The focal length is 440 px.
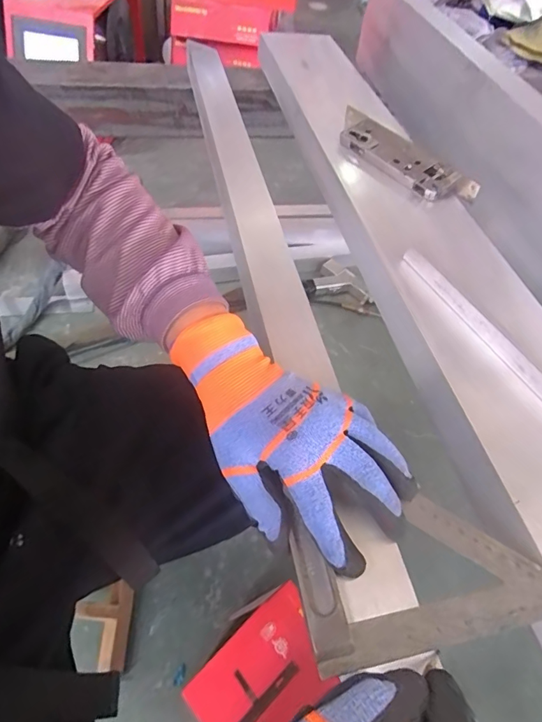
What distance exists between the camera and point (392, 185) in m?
0.594

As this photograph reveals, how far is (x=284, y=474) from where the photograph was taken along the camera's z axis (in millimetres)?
273

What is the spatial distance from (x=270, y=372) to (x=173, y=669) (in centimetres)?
59.8

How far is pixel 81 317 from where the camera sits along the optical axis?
109.2 centimetres

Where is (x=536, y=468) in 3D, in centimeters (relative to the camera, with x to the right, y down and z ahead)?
(20.6, 8.3, 34.4)

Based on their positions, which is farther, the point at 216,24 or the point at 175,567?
the point at 216,24

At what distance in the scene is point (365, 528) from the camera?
0.309 m

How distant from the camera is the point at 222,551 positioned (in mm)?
780

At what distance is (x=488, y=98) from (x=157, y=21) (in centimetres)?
173.1

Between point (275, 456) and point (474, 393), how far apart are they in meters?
0.209

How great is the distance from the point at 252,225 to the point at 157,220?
0.552 feet

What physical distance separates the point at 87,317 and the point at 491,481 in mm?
994

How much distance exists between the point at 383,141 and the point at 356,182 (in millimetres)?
74

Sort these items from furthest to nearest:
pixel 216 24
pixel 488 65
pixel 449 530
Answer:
pixel 216 24 → pixel 488 65 → pixel 449 530

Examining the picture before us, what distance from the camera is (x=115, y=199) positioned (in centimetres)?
35.2

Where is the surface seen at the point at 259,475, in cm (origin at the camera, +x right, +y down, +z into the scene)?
(-0.8, 7.5, 29.1)

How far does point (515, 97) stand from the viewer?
55.0 cm

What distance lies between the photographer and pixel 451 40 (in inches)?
26.82

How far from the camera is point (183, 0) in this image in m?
1.610

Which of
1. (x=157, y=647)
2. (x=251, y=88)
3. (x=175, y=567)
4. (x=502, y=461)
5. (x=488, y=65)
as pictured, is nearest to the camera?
(x=502, y=461)

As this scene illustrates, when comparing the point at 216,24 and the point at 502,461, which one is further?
the point at 216,24

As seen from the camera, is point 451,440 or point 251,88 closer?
point 451,440

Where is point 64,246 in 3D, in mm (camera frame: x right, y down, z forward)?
(-170, -95, 366)
